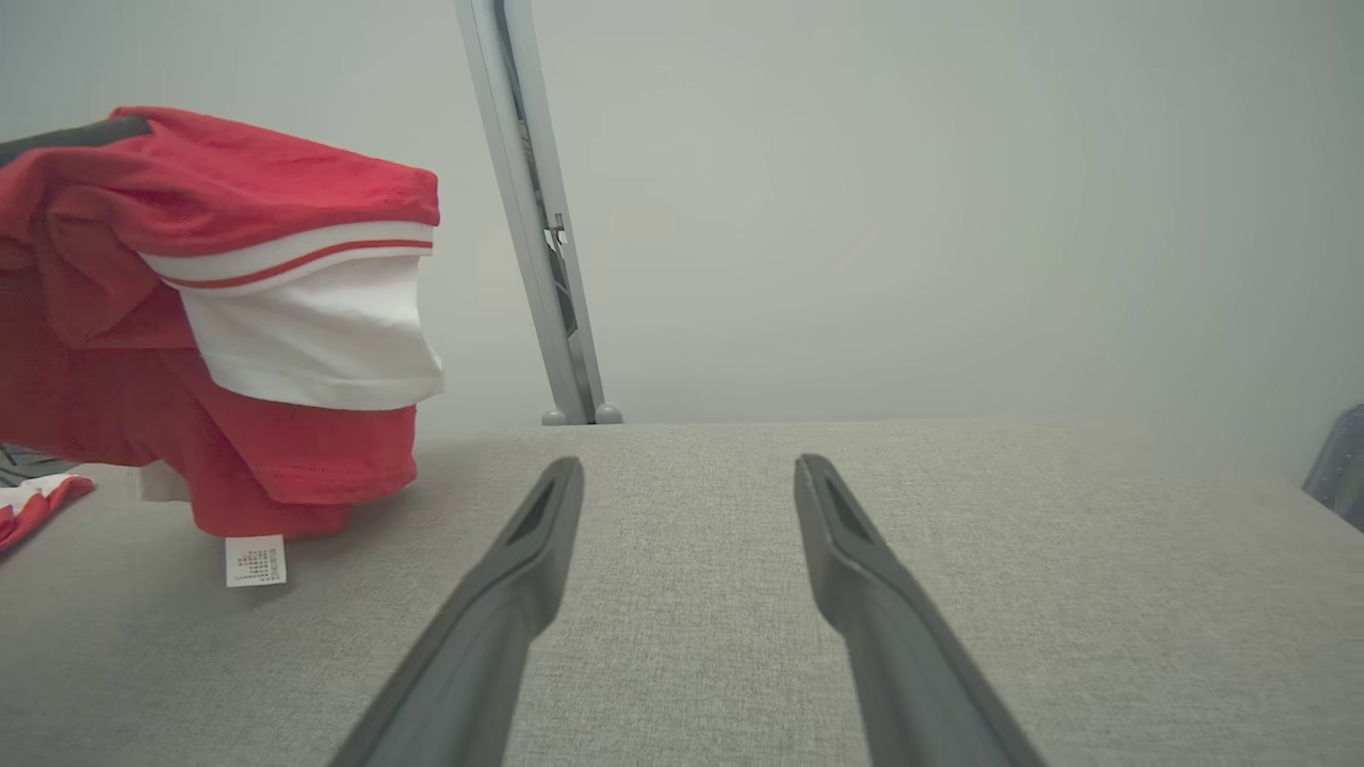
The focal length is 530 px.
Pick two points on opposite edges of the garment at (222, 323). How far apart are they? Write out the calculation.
Physical size ≈ 19.8 cm
Endpoints: (222, 118), (222, 536)
Size in the image = 536 - 118 = 418 px
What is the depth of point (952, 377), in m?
0.664
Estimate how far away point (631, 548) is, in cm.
28.5
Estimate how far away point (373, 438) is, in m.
0.284
